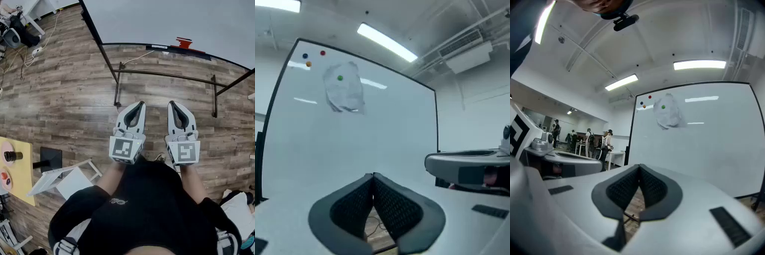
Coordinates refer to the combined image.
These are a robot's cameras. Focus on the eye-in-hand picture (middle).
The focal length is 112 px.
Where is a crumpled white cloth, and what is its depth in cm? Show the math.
Pixel: (342, 92)
Edge pixels: (326, 92), (362, 86)
Size in pixels = sqrt((362 - 326)**2 + (92 - 86)**2) = 36 px
True size ~ 21.6 cm
Distance = focal length * true size / size in pixels = 112 * 21.6 / 36 = 67.2 cm
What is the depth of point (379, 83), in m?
0.764
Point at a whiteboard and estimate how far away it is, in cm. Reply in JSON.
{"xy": [350, 151], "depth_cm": 60.1}
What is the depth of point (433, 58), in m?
2.426
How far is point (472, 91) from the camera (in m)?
2.061
